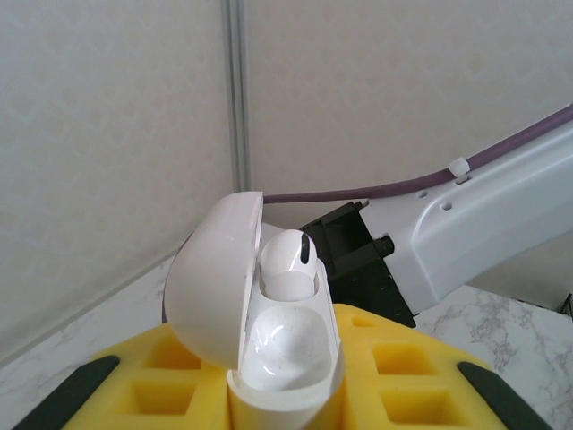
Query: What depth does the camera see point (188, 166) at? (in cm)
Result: 74.5 centimeters
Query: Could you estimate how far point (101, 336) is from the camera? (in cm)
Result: 53.5 centimeters
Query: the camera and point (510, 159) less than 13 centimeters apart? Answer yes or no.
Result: No
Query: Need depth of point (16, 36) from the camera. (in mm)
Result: 424 millimeters
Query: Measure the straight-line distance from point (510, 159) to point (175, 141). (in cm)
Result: 62.7 centimeters
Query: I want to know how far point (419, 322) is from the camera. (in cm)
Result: 56.5 centimeters
